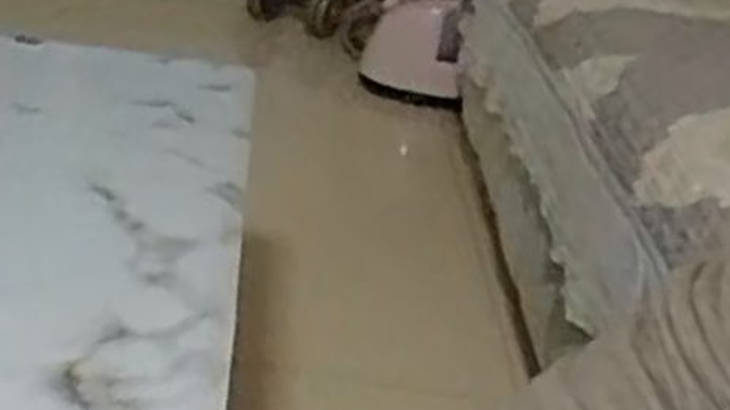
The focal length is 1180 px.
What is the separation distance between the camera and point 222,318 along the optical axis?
695mm

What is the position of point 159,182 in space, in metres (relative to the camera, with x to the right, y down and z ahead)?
(-0.148, -0.016, 0.841)

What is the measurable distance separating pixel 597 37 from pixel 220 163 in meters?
0.806

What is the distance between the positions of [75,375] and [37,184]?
24.6cm

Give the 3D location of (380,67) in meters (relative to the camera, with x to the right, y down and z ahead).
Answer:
(0.031, -0.314, 2.722)

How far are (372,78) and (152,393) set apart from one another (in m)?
2.133

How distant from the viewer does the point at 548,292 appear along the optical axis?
1421 mm

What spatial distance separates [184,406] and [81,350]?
0.232ft

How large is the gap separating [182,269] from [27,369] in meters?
0.151

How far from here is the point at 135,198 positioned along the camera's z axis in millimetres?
813

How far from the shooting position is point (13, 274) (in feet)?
2.268

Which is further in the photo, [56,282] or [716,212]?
[716,212]

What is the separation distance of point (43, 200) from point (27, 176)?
3.6 centimetres

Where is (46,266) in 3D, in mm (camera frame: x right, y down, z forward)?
(-195, 38, 708)

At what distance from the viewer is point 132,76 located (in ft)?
3.419

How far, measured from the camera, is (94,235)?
757 mm

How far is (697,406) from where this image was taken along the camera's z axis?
388mm

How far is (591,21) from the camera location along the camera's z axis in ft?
5.359

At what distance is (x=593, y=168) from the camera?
4.293 ft
